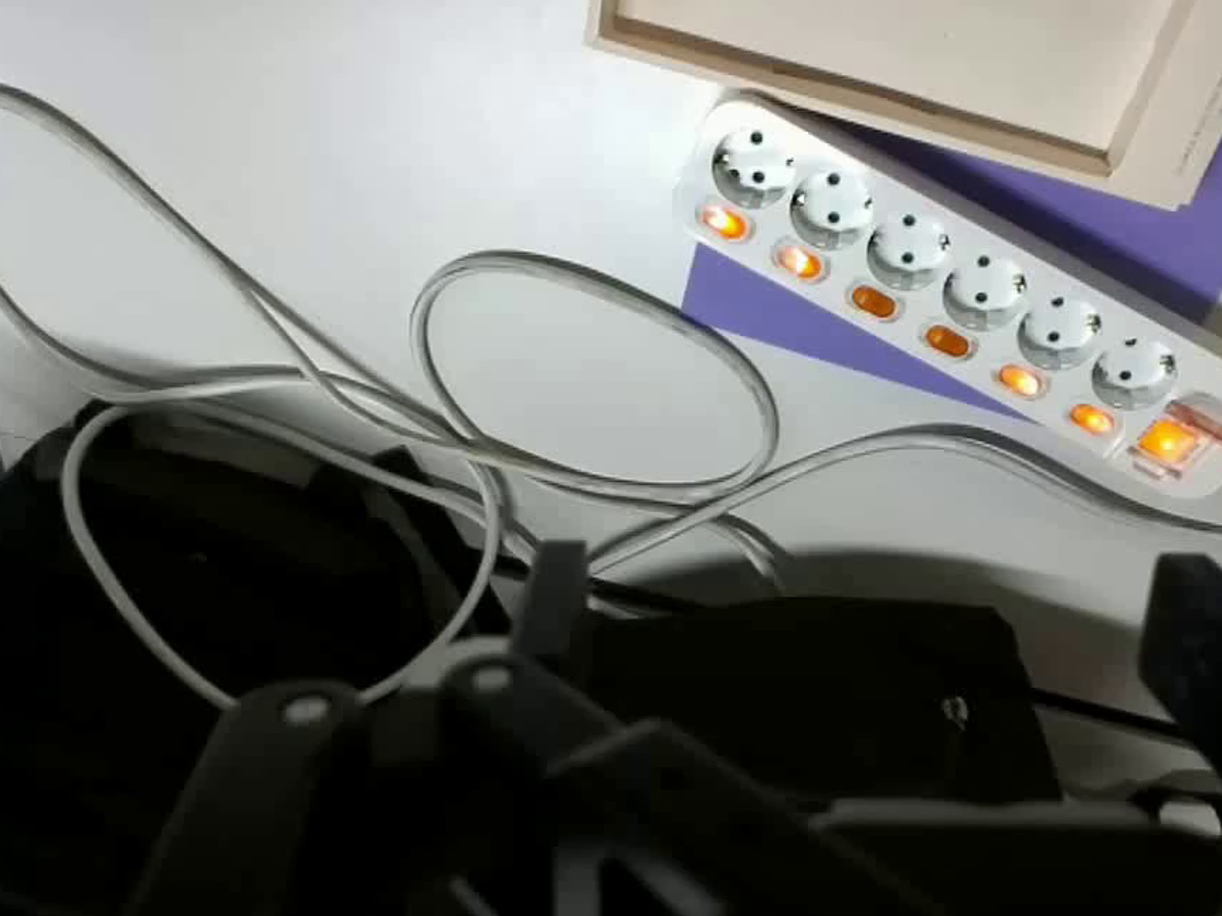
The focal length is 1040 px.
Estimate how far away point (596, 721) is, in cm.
10.5
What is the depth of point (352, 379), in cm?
64.6
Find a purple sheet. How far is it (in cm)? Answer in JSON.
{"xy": [1173, 253], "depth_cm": 51.1}
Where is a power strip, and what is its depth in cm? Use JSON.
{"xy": [801, 203], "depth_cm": 51.1}
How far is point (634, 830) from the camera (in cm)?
8.6
